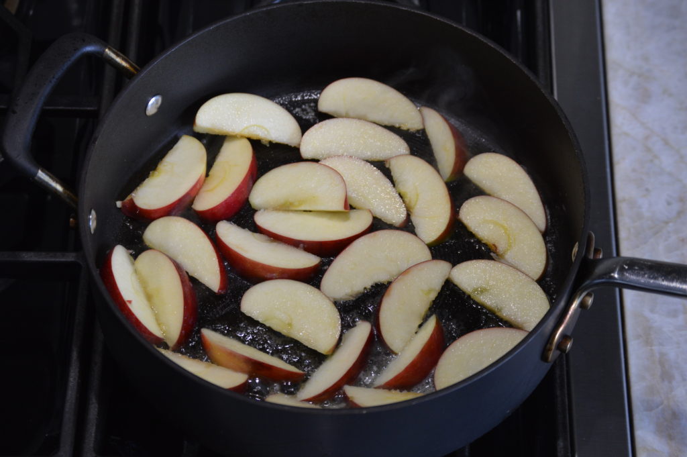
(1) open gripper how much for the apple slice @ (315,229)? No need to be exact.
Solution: Around 26 mm.
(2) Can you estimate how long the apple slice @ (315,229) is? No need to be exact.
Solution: Around 69 mm.
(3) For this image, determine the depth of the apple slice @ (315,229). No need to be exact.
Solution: Around 666 mm.
